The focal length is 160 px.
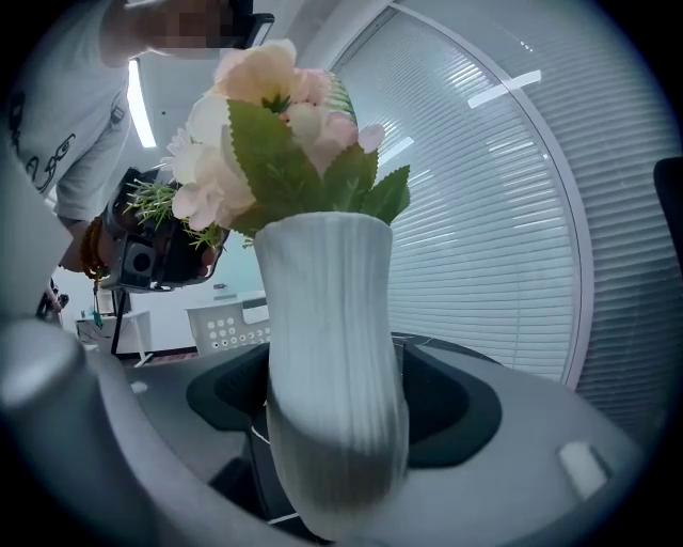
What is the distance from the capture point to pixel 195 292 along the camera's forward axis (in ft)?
6.66

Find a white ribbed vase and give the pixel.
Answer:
(331, 352)

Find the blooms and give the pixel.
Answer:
(255,80)

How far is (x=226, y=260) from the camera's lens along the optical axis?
2355mm

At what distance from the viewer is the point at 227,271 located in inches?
92.52
